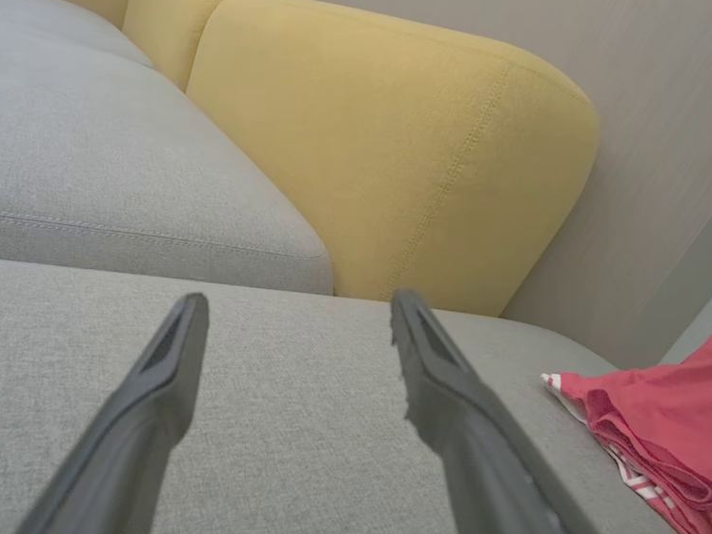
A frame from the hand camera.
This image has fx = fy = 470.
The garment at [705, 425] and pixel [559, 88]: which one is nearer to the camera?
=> Looks like the garment at [705, 425].
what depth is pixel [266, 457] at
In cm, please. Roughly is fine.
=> 22 cm from the camera.
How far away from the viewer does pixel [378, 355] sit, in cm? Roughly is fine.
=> That's 36 cm.
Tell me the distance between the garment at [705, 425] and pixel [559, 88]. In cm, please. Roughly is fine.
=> About 44 cm apart.
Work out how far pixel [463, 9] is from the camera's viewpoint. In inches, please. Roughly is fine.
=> Roughly 40 in.
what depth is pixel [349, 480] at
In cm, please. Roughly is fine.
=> That's 23 cm.
